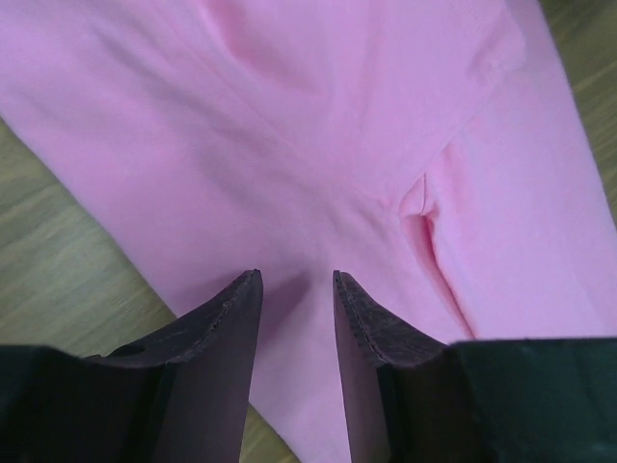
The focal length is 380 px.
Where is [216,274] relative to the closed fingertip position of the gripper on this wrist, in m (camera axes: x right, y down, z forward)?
(-0.034, -0.001, 0.007)

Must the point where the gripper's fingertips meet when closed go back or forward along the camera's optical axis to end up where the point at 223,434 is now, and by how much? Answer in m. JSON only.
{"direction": "back", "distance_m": 0.061}

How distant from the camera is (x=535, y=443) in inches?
1.16

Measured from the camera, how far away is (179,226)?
15.0 centimetres

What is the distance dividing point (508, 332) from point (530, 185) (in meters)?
0.081

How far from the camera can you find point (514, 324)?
0.208m

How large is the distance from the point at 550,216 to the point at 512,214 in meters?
0.029

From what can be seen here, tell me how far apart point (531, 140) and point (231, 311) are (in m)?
0.186

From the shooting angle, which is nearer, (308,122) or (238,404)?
(238,404)

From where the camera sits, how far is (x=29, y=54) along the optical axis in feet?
0.416

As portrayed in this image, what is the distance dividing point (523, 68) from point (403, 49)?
7.3cm

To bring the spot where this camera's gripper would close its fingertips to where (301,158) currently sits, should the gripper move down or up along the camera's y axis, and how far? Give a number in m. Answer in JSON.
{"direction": "up", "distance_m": 0.049}

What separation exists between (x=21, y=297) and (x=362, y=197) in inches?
5.50

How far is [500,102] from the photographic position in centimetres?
19.0

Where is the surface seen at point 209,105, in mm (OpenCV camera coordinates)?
(-39, -50, 144)

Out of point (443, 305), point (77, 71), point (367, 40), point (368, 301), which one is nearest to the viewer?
point (368, 301)

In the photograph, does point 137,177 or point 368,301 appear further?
point 137,177

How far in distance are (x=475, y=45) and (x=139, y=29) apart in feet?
0.477

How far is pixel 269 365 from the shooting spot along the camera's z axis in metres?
0.171

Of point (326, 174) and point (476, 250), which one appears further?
point (476, 250)

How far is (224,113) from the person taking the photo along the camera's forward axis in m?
0.147

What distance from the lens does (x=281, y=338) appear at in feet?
0.557

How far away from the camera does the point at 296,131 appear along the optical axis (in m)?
0.157

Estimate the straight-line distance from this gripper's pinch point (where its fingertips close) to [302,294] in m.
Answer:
0.021

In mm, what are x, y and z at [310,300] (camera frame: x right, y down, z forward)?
(0, 29, 170)

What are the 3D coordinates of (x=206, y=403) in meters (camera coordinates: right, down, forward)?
(-0.021, 0.034, 0.076)

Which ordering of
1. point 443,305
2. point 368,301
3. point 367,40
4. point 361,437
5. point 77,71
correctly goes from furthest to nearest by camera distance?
point 443,305
point 367,40
point 77,71
point 368,301
point 361,437
